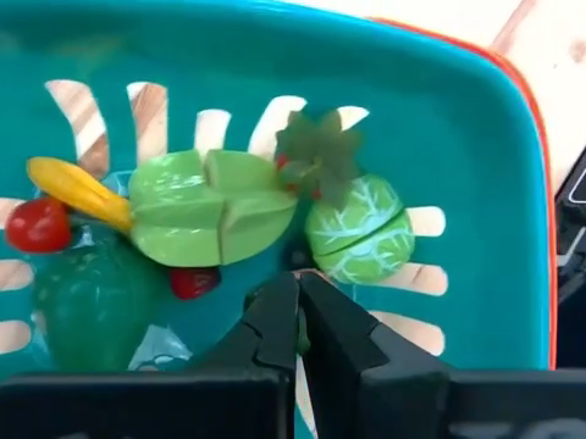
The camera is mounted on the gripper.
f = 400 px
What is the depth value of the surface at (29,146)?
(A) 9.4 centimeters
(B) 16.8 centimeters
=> B
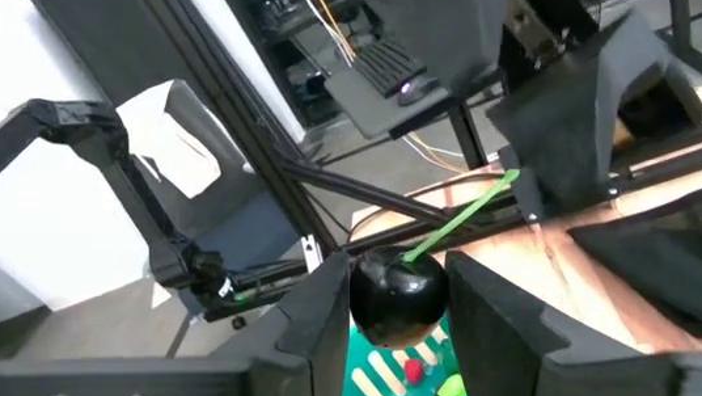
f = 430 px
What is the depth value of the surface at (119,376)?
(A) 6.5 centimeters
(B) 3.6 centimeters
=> B
